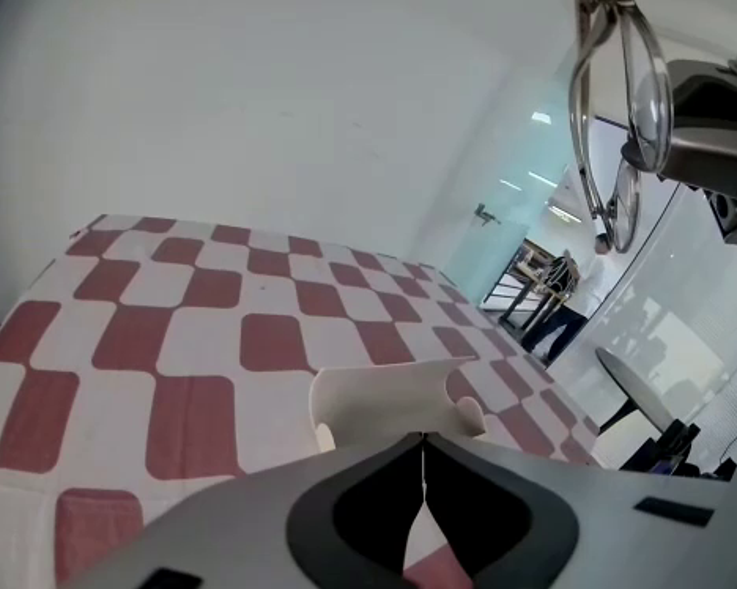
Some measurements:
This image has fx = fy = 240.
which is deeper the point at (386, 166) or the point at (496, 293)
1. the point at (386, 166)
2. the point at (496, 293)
2
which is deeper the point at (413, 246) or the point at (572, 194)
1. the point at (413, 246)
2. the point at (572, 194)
2
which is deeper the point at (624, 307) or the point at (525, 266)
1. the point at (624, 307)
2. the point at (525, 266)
2
